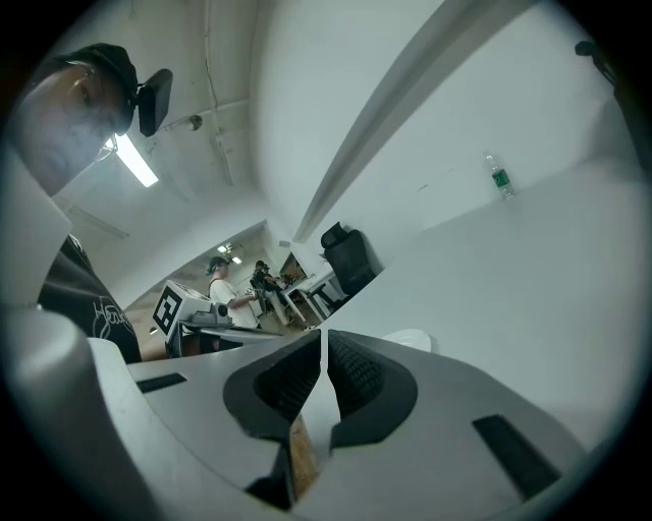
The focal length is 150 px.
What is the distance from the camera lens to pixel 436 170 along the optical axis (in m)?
0.619

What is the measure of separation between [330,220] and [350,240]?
0.409 meters

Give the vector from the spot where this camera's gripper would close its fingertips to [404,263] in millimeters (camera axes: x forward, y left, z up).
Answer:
(501, -338, 34)

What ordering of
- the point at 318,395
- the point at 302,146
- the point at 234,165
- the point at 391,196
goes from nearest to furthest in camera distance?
the point at 318,395 → the point at 391,196 → the point at 302,146 → the point at 234,165

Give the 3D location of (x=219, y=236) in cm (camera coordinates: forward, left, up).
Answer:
(235.4, 185.7, 38.4)

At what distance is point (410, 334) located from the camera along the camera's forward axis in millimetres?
237

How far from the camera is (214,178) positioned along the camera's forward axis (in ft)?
7.553

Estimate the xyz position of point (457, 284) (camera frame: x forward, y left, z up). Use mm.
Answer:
(274, -287, -56)

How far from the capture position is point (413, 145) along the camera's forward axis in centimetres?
63.2

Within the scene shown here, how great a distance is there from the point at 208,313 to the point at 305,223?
191.9cm

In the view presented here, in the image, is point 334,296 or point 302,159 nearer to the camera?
point 302,159

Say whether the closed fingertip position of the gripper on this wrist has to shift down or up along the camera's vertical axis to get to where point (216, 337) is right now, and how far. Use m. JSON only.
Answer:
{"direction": "down", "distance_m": 0.033}

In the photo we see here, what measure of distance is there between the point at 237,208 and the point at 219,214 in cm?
35.2

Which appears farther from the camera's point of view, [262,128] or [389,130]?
[262,128]

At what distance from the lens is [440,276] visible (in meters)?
0.348

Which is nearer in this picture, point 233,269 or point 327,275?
point 327,275

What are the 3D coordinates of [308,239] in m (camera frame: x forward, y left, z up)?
(2.465, 0.295, 0.308)

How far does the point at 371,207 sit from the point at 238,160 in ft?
7.788

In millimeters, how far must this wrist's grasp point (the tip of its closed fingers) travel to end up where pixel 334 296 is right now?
2303

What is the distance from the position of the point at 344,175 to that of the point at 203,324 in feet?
4.149

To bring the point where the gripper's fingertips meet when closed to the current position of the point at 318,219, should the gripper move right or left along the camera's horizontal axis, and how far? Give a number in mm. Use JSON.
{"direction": "left", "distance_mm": 91}

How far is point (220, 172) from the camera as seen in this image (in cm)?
228.5

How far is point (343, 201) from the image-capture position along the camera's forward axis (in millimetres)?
1322

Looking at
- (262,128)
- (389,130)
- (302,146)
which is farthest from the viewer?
(262,128)

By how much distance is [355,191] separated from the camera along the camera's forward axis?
3.774 feet

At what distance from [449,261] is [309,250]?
2.416 m

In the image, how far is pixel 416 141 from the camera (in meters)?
0.610
